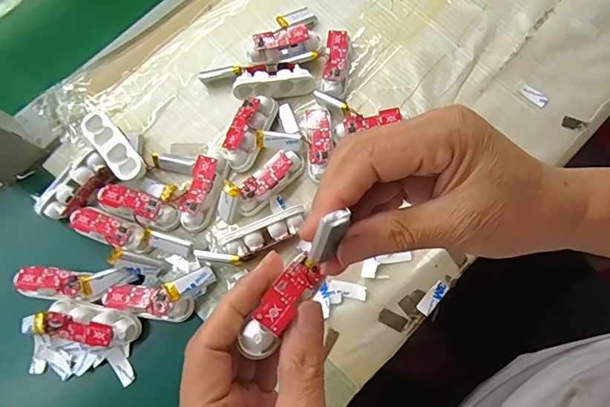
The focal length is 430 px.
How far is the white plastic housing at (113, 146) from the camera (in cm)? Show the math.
Edge pixels: (87, 114), (137, 178)
Real size ≈ 6.0 cm
Size in the image = sqrt((137 - 87)^2 + (178 - 114)^2) = 81 px
Depth = focal length * real size / size in the image = 430 * 6.0 / 81 = 31.9 cm
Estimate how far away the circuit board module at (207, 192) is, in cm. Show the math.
Edge pixels: (216, 152), (189, 231)
Real size ≈ 6.2 cm
Size in the image = sqrt((216 - 189)^2 + (231 - 152)^2) = 83 px
Depth = focal length * real size / size in the image = 430 * 6.2 / 83 = 32.1 cm
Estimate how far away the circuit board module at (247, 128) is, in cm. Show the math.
Edge pixels: (264, 96), (231, 167)
Real size ≈ 6.1 cm
Size in the image = sqrt((264 - 231)^2 + (167 - 96)^2) = 78 px
Depth = focal length * real size / size in the image = 430 * 6.1 / 78 = 33.6 cm
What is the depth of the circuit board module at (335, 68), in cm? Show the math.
Edge pixels: (341, 29), (331, 95)
Real size ≈ 5.4 cm
Size in the image = sqrt((341 - 331)^2 + (95 - 29)^2) = 67 px
Depth = focal length * real size / size in the image = 430 * 5.4 / 67 = 34.7 cm
